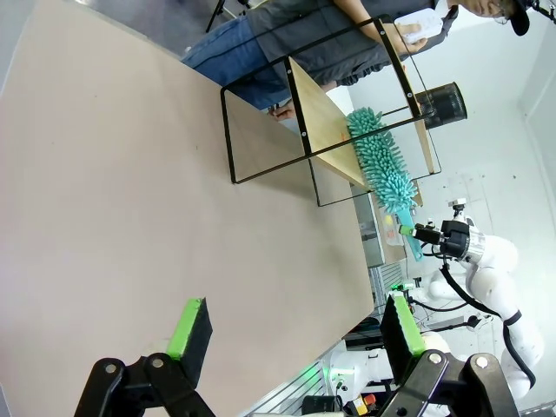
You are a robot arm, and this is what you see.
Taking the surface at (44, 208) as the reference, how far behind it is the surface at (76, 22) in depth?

Depth difference is 0.056 m.

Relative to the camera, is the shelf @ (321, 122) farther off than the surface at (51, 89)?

yep

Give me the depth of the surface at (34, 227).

It's roughly 0.246 m from the lens.

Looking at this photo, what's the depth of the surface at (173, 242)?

Roughly 0.408 m from the viewpoint.

